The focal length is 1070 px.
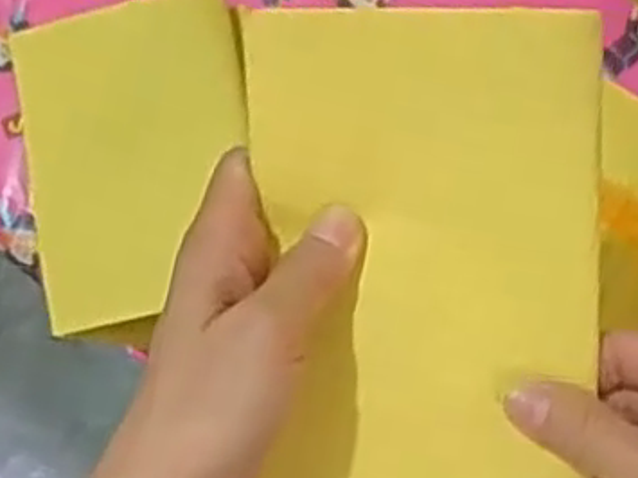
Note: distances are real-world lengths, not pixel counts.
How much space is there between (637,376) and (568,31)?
11.3 cm

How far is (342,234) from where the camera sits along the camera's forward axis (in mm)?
354

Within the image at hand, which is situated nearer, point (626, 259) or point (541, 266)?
point (541, 266)

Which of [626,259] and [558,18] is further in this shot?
[626,259]

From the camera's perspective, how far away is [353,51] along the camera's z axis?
348 millimetres

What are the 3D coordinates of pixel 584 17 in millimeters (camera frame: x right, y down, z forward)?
(83, -70, 330)

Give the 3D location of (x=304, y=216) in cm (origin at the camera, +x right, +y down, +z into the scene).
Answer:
(-0.5, -0.7, 36.2)

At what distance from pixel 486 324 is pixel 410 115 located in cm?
7.3

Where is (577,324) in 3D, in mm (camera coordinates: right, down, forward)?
(84, 28, 342)

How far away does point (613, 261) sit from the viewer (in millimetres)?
493

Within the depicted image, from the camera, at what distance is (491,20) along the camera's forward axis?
338 mm

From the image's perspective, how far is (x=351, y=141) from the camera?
13.99 inches

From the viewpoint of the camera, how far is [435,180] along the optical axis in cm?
35.2

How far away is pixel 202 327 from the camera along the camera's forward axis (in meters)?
0.32

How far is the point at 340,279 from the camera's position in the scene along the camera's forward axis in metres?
0.35

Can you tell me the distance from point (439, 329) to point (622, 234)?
0.18 metres

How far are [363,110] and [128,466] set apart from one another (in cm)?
13.4

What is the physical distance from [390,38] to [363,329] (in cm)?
9.6

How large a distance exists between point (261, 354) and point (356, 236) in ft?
0.20

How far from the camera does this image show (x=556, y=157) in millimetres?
340
